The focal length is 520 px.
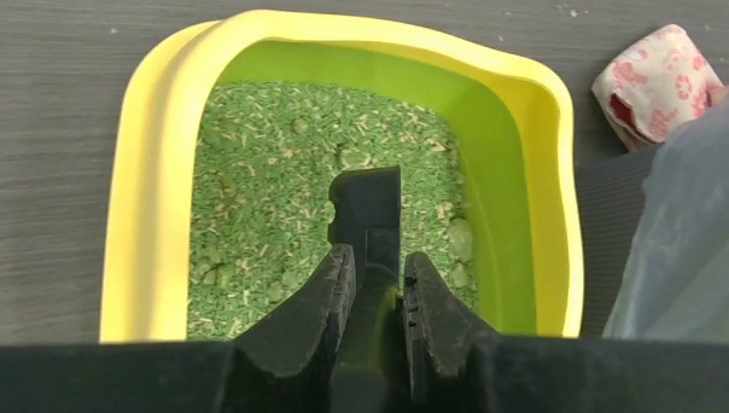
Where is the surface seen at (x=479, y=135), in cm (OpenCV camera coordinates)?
(9.2, -5.6, 41.0)

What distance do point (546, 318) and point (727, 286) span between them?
109 mm

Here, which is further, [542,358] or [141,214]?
[141,214]

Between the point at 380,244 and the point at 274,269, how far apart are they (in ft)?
0.654

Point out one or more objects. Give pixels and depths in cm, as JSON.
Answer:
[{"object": "shallow yellow plastic litter box", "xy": [149, 207], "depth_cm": 23.7}]

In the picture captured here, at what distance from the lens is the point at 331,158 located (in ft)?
1.256

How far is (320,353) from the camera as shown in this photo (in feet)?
0.255

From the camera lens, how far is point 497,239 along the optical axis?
1.334ft

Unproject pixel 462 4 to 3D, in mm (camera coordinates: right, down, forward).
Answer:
(92, -189, 479)

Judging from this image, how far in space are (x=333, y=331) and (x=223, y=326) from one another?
27.8cm

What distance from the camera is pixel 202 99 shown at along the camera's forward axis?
0.233 meters

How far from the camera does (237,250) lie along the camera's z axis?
0.351m

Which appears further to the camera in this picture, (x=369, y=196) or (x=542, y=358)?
(x=369, y=196)

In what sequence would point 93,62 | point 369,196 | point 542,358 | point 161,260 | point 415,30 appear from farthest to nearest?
point 93,62
point 415,30
point 161,260
point 369,196
point 542,358

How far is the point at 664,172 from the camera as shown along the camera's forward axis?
0.372 m

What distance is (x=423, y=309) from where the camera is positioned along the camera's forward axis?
3.77 inches

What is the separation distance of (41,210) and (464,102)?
29.8 centimetres

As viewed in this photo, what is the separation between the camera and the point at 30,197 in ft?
1.082
